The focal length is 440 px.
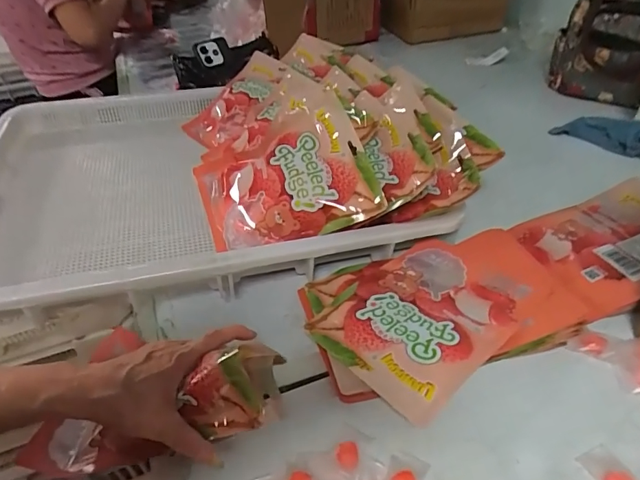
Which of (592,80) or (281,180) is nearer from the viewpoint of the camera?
(281,180)

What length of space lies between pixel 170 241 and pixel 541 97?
2.847ft

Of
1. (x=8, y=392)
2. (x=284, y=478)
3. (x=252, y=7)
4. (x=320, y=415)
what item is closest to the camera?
(x=8, y=392)

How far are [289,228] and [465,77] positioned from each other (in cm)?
77.2

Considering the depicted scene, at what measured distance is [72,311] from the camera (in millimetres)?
503

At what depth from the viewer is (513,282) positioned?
493 mm

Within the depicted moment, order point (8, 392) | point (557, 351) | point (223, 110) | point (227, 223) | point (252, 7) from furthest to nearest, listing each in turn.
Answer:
point (252, 7)
point (223, 110)
point (227, 223)
point (557, 351)
point (8, 392)

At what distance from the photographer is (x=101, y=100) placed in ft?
2.536

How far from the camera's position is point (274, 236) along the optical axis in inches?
20.35

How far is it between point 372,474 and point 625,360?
0.275m

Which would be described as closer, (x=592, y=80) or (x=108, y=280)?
(x=108, y=280)

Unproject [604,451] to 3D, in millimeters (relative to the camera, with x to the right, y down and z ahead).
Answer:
(243, 181, 388)

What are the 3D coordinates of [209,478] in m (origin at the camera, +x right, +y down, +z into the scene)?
(-0.097, 0.207, 0.378)

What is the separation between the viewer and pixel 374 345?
1.437 ft

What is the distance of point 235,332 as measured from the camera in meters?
0.389

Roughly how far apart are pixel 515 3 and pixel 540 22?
0.097 meters

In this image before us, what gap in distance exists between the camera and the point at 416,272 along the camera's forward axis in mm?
522

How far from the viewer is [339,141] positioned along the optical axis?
0.516m

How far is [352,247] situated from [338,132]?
13.4cm

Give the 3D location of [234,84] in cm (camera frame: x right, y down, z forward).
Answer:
(-15.3, -27.6, 77.4)

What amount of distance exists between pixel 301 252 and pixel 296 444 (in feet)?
0.639

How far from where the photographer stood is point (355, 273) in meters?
0.520

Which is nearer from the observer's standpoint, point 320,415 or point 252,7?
point 320,415
